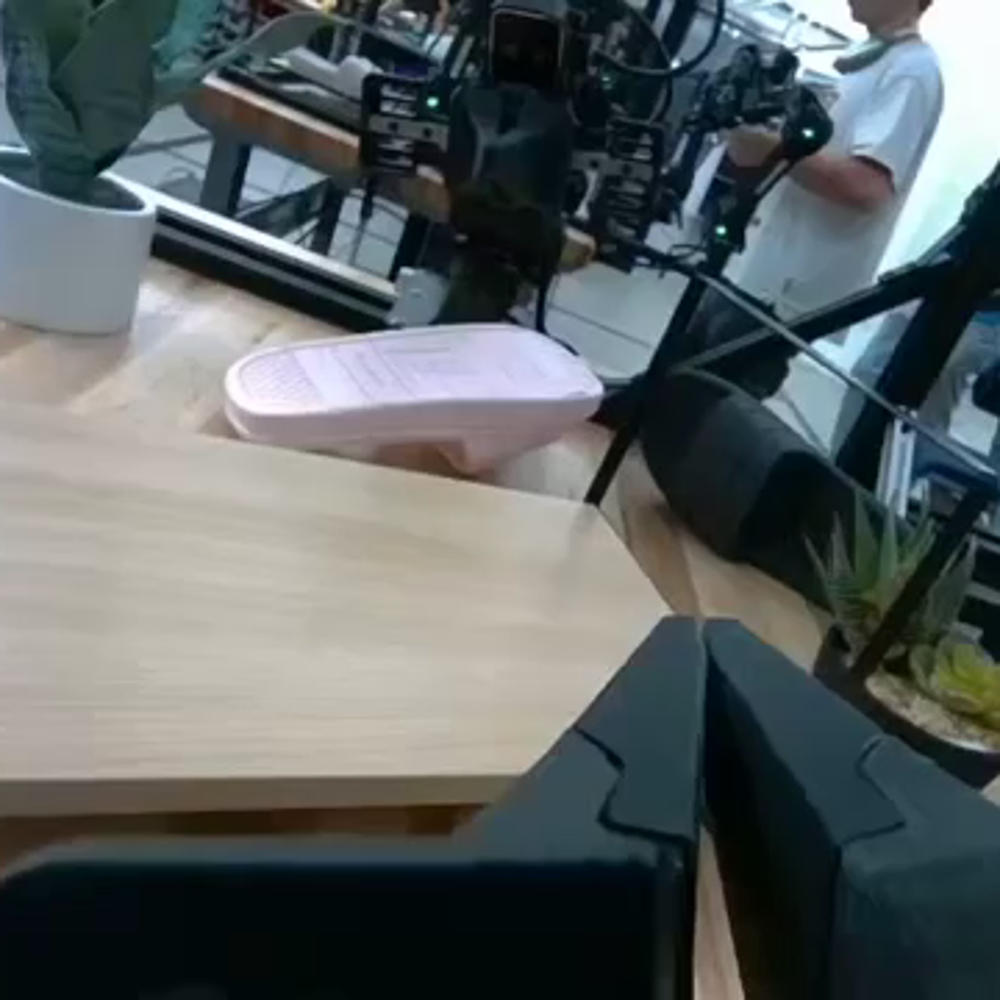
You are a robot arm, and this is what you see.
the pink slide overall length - 22 cm
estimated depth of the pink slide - 54 cm
